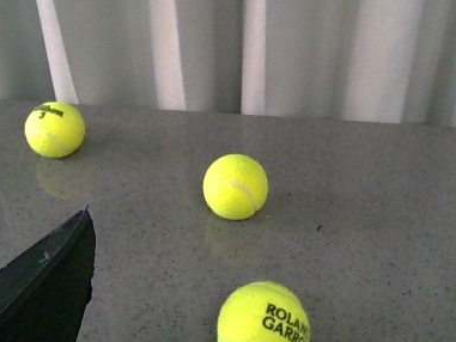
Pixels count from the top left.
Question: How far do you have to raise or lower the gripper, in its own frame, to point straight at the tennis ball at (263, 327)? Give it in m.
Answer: 0.218 down

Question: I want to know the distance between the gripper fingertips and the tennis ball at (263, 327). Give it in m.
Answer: 0.258

